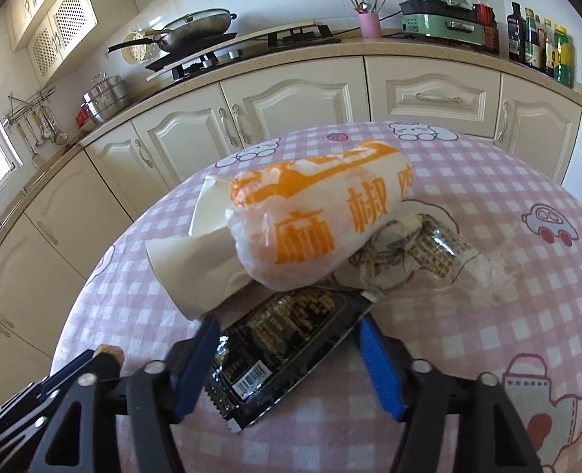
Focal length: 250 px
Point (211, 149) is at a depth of 799 millimeters.
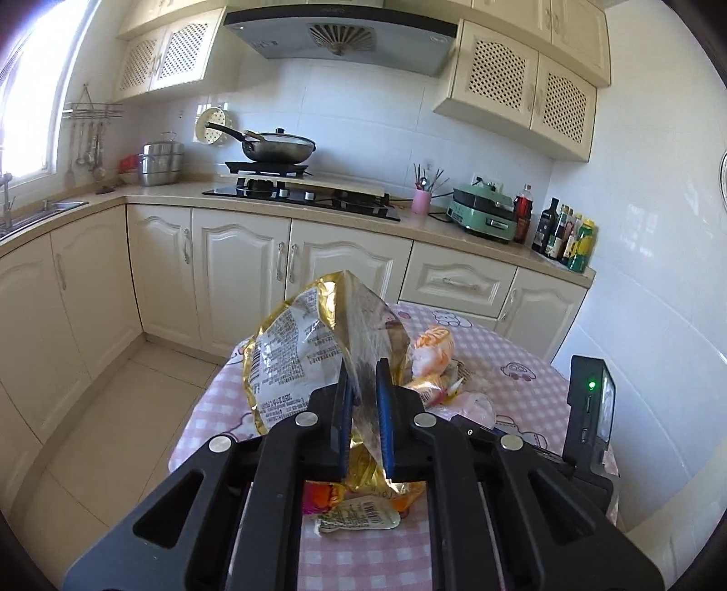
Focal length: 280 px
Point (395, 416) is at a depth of 82 millimeters.
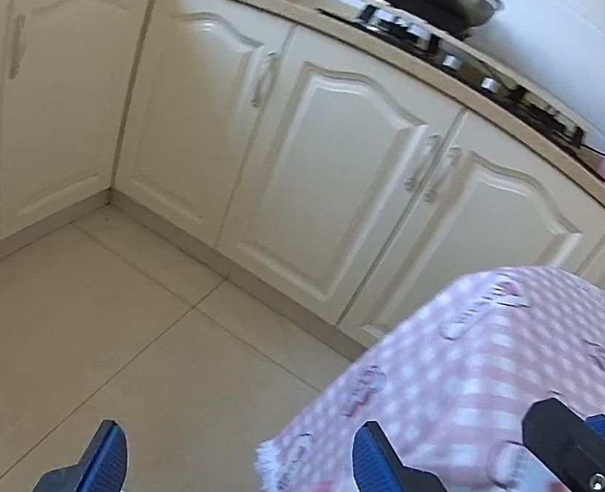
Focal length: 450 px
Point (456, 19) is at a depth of 984 millimeters.
